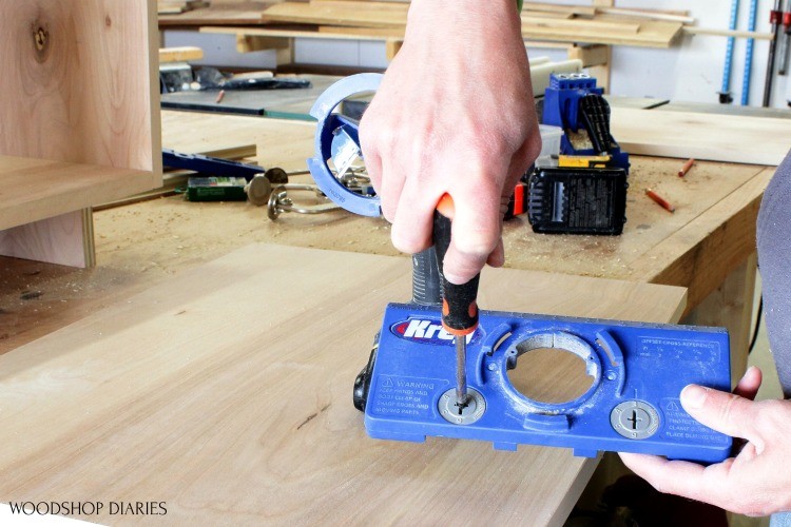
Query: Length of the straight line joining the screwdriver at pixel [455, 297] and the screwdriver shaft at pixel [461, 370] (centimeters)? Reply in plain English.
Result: The distance from the screwdriver at pixel [455, 297] to the screwdriver shaft at pixel [461, 370] is 4.9 centimeters.
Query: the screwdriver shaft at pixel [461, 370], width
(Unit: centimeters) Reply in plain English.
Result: A grasp on the screwdriver shaft at pixel [461, 370] requires a jaw opening of about 0.6 centimeters.
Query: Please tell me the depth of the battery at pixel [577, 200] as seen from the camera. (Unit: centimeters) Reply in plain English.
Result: In this image, the depth of the battery at pixel [577, 200] is roughly 122.9 centimeters.
